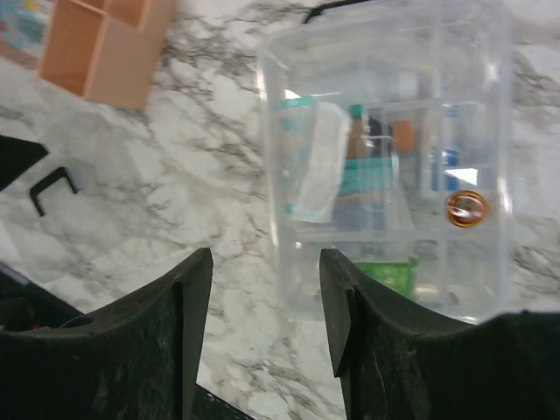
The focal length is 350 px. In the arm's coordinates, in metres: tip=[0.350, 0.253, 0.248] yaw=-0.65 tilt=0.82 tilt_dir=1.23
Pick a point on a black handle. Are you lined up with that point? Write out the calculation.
Black handle: at (59, 172)
Spot straight below the gripper: (315, 221)
Offset right in the image ≈ -0.352 m
Offset up in the image ≈ 0.038 m
Image right, in the arm's axes = (cos(yaw), sin(yaw)) = (cos(-0.65), sin(-0.65)) = (0.796, -0.605)
Image up, in the arm's axes = (-sin(yaw), cos(yaw)) = (0.605, 0.796)
Move = offset right × image right + offset up × image up = -0.352 × (0.796, -0.605) + 0.038 × (0.605, 0.796) = (-0.257, 0.243) m
Goal = tip + move = (0.350, 0.253) + (-0.257, 0.243) = (0.093, 0.496) m
Length of the move = √((-0.257)² + 0.243²) = 0.354 m
Lined up (within 0.02 m)? 0.354 ≥ 0.02, so no
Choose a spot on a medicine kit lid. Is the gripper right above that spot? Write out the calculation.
Medicine kit lid: at (386, 95)
Spot straight below the gripper: (315, 221)
Offset right in the image ≈ 0.047 m
Offset up in the image ≈ 0.104 m
Image right, in the arm's axes = (cos(yaw), sin(yaw)) = (cos(-0.65), sin(-0.65)) = (0.796, -0.605)
Image up, in the arm's axes = (-sin(yaw), cos(yaw)) = (0.605, 0.796)
Move = offset right × image right + offset up × image up = 0.047 × (0.796, -0.605) + 0.104 × (0.605, 0.796) = (0.100, 0.054) m
Goal = tip + move = (0.350, 0.253) + (0.100, 0.054) = (0.450, 0.307) m
Length of the move = √(0.100² + 0.054²) = 0.114 m
Lined up (within 0.02 m)? 0.114 ≥ 0.02, so no
